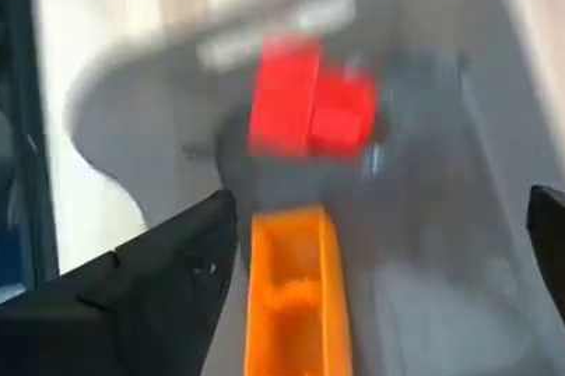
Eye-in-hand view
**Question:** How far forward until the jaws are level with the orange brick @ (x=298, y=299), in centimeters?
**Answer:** 4.7

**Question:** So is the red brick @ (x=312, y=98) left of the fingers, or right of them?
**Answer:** left

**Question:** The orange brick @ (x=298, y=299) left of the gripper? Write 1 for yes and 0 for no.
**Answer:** 1

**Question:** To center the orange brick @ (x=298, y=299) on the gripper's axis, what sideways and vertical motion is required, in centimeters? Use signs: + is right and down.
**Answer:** -3.1, 6.6

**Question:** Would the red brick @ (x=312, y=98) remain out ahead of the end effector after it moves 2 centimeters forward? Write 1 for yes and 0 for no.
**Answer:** 1

